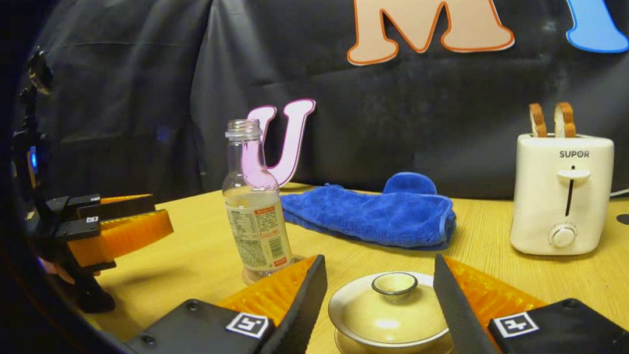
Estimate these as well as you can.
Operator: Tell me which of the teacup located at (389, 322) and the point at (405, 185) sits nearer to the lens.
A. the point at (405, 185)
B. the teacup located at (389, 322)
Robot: B.
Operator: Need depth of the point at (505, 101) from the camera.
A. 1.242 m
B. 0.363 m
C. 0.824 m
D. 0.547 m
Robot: B.
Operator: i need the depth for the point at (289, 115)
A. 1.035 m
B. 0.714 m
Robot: B.
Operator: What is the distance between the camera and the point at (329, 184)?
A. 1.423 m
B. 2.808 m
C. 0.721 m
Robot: C.
